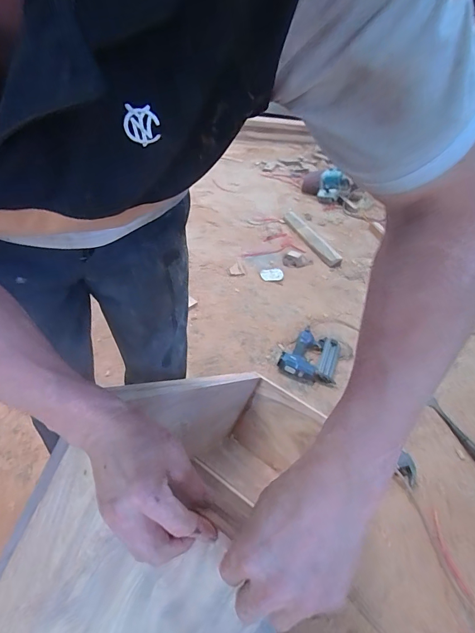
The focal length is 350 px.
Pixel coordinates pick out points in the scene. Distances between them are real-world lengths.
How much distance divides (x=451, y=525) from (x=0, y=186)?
118.0cm

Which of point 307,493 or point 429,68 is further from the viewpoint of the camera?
point 307,493

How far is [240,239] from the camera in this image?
2.01 meters

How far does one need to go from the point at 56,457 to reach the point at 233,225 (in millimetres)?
1832

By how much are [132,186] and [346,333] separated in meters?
1.30

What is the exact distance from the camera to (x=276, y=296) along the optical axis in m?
1.64

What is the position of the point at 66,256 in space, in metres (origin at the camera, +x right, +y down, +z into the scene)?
(-0.239, -0.085, 0.491)

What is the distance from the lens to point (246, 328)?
4.748 feet

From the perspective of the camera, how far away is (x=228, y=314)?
1.49m

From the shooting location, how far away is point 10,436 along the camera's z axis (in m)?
1.01

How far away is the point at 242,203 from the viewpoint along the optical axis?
91.15 inches

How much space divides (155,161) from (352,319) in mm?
1415

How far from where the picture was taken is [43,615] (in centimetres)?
39.3

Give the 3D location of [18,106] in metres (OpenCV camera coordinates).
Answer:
(-0.108, -0.104, 0.174)

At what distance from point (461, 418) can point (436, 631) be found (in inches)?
25.42

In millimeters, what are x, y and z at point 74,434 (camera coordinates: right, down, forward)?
(-149, 108, 322)

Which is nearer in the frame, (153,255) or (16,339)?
(16,339)

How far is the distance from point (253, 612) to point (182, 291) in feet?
1.56

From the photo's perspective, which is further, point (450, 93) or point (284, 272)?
point (284, 272)

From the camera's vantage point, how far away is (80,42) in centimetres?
15.7

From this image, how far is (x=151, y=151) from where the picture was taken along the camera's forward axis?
0.793 feet

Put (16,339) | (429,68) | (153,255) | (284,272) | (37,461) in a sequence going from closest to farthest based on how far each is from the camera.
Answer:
1. (429,68)
2. (16,339)
3. (153,255)
4. (37,461)
5. (284,272)

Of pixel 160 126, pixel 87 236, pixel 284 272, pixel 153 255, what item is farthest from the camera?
pixel 284 272
